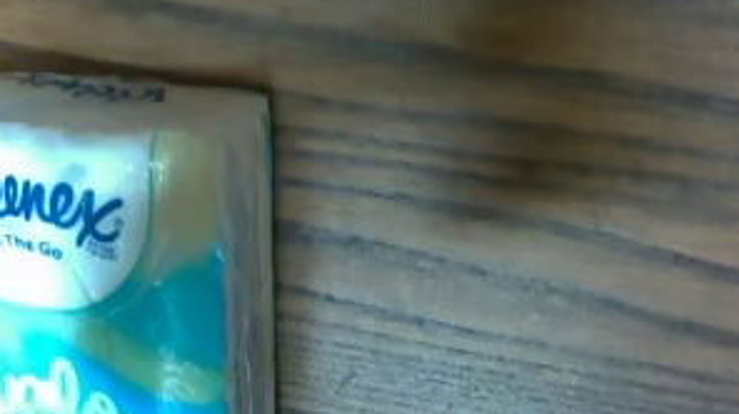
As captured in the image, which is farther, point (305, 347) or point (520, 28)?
point (305, 347)

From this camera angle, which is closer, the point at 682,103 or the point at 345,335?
the point at 682,103

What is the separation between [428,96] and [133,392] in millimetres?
56

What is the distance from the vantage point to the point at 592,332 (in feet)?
0.406

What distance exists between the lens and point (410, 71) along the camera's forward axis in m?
0.112

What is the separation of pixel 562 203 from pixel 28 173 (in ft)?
0.234

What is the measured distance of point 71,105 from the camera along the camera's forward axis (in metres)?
0.104

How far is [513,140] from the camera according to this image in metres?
0.114

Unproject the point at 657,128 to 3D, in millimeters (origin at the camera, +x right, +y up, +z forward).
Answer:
(37, 10, 111)

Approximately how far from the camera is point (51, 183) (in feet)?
0.313

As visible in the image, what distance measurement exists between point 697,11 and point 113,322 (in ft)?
0.269

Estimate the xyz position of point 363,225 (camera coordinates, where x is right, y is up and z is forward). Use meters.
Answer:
(-0.001, -0.003, 0.122)

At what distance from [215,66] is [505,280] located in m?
0.052

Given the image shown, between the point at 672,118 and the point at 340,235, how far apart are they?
0.048 meters

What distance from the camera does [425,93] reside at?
4.44 inches

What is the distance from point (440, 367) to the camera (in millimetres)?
130

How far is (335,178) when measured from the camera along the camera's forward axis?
120mm

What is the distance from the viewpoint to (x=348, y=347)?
13.1cm

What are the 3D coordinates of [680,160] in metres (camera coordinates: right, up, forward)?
(0.040, 0.006, 0.112)
